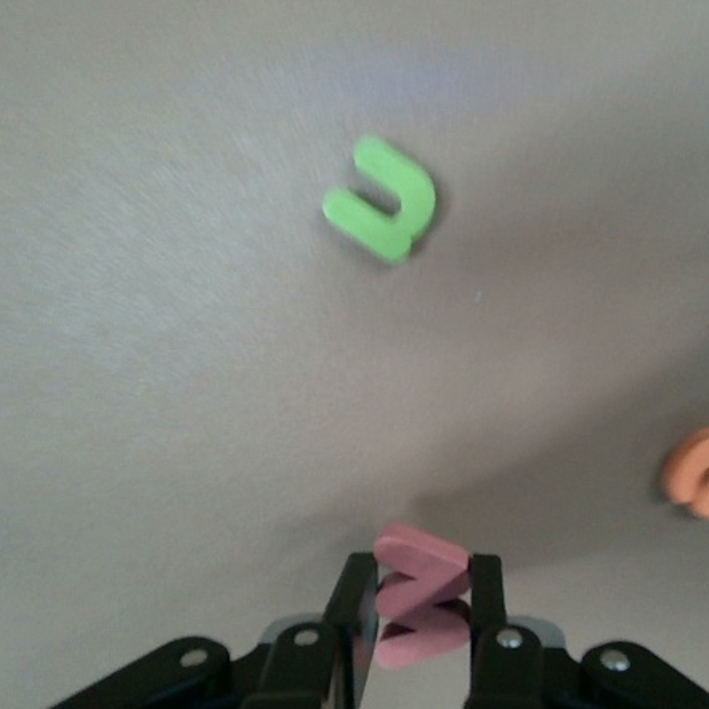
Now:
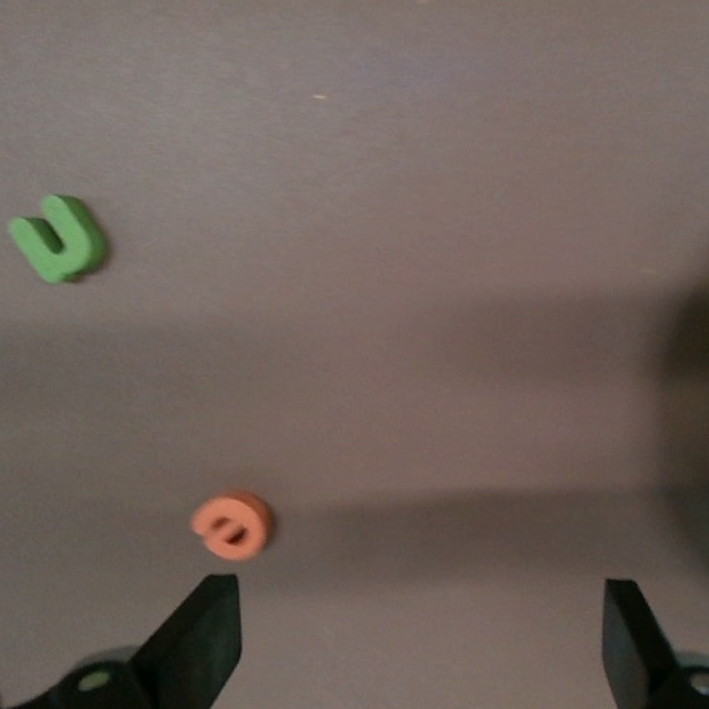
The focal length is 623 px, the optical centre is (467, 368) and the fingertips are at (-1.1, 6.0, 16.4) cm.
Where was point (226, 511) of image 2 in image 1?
out of view
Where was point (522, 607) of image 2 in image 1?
out of view
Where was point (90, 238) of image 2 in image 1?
[425, 177]
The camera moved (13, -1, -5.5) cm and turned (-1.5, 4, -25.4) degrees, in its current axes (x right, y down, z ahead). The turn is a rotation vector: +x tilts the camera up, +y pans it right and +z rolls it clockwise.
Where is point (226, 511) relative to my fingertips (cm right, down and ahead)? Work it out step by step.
Same point in image 1: out of view, so can't triangulate
Depth by eye: about 23.0 cm
Right of the camera = (x - centre x) * depth / focal length = (226 - 467) * 23.0 / 623 = -8.9 cm
Down from the camera = (y - centre y) * depth / focal length = (511 - 368) * 23.0 / 623 = 5.3 cm
Offset = (right, down, depth) - fingertips = (-8.9, 5.3, 23.0) - (-1.1, 6.0, 16.4) = (-7.8, -0.7, 6.6) cm
Between the fingers? no
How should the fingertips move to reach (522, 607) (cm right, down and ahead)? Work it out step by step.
Same point in image 1: out of view, so can't triangulate
Depth by eye: about 24.2 cm
Right of the camera = (x - centre x) * depth / focal length = (522 - 467) * 24.2 / 623 = 2.1 cm
Down from the camera = (y - centre y) * depth / focal length = (607 - 368) * 24.2 / 623 = 9.3 cm
Offset = (right, down, depth) - fingertips = (2.1, 9.3, 24.2) - (-1.1, 6.0, 16.4) = (3.2, 3.3, 7.8) cm
Between the fingers? no
